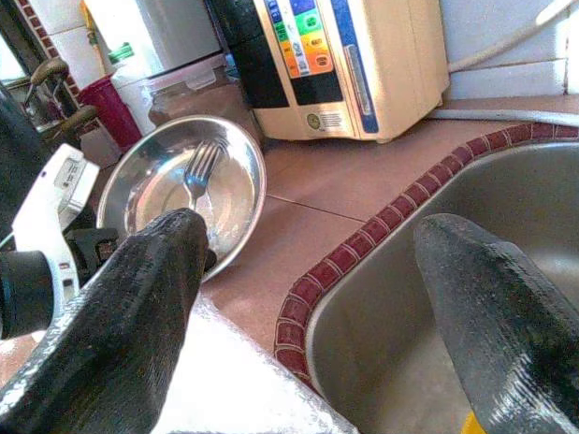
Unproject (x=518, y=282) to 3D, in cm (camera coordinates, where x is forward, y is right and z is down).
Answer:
(6.6, 4.0, 1.2)

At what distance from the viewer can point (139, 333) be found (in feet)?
0.20

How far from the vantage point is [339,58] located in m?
0.36

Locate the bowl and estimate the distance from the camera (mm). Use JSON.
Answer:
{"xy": [253, 190], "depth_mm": 329}

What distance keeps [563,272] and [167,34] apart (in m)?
0.51

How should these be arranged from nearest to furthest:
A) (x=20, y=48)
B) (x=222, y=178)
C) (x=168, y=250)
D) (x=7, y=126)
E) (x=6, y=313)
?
(x=168, y=250) < (x=6, y=313) < (x=222, y=178) < (x=7, y=126) < (x=20, y=48)

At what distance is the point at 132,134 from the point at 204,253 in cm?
63.3

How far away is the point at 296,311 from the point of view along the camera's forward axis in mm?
253

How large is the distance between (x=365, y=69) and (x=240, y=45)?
0.609 feet

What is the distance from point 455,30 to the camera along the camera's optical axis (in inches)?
16.83

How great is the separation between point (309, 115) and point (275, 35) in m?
0.09

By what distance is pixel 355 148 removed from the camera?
0.44 metres

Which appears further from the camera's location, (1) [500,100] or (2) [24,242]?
(1) [500,100]

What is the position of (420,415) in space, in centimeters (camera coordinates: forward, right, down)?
(30.8, 10.6, 16.2)

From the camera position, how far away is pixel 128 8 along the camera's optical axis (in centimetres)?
44.2

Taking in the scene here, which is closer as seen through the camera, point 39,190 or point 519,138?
point 39,190

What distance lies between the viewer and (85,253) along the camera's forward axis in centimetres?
22.3

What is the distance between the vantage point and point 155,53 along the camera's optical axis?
456 millimetres

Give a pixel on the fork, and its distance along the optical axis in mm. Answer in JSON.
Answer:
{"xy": [200, 168], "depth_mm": 350}
